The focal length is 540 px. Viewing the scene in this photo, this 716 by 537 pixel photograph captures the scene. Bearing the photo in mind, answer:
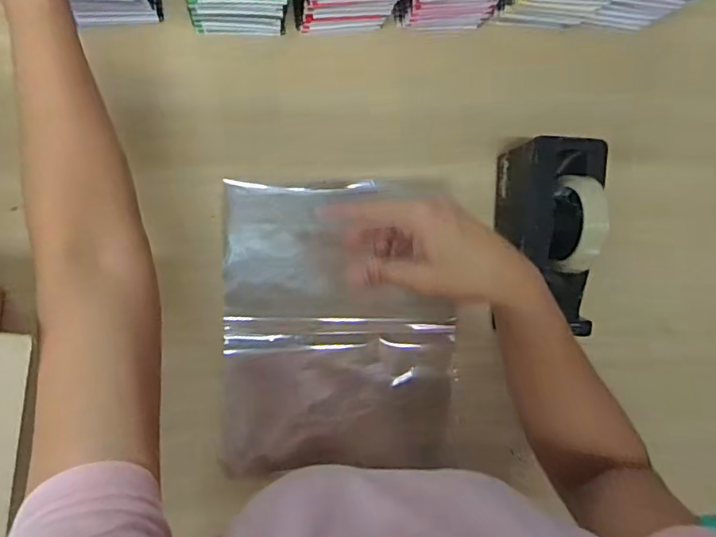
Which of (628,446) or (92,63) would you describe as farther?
(92,63)

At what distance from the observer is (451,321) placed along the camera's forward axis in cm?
60.8

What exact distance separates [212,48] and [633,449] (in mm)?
557

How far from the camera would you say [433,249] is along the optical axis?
0.367m

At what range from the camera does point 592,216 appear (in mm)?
520

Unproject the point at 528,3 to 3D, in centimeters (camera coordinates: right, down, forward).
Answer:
(17.4, -27.1, 56.4)

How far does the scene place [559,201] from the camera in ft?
1.788

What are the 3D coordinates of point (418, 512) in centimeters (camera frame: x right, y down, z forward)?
(3.4, 13.8, 30.8)

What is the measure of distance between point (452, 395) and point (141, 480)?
1.386 feet

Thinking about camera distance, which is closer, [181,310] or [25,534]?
[25,534]

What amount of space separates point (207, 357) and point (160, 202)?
7.28 inches

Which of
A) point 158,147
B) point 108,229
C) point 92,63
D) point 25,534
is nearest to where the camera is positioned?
point 25,534

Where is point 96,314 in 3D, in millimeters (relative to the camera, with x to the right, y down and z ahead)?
(-150, 26, 300)

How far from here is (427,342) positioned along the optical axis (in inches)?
24.16

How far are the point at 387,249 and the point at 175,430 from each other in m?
0.317

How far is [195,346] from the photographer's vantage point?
605mm

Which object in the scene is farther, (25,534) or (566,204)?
(566,204)

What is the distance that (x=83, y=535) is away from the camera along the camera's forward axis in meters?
0.221

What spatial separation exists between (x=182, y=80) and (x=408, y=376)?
16.45 inches

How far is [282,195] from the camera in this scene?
57.0 centimetres

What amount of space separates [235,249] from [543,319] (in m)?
0.325

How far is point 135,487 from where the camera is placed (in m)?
0.247

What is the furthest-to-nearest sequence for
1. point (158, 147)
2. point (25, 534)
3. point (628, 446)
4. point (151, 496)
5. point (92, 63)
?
1. point (158, 147)
2. point (92, 63)
3. point (628, 446)
4. point (151, 496)
5. point (25, 534)
